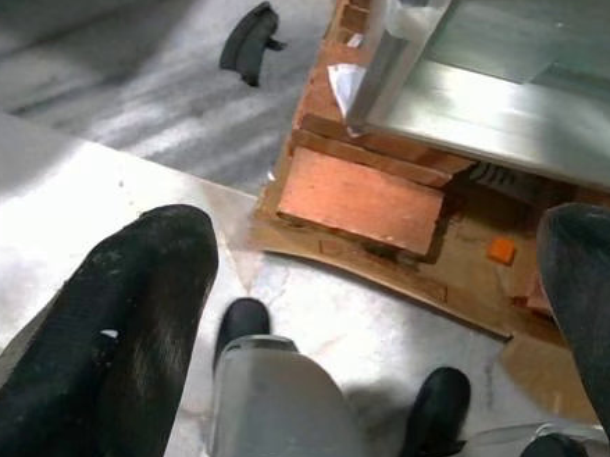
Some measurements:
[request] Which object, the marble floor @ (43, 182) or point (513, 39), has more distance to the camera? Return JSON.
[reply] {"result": "marble floor @ (43, 182)"}
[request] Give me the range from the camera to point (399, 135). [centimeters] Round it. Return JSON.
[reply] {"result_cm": 56}
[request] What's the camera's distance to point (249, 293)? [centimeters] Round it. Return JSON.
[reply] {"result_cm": 75}
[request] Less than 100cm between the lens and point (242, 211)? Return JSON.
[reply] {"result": true}
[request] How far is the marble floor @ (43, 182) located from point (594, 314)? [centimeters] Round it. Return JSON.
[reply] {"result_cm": 78}
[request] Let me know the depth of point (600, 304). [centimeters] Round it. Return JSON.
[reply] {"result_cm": 8}
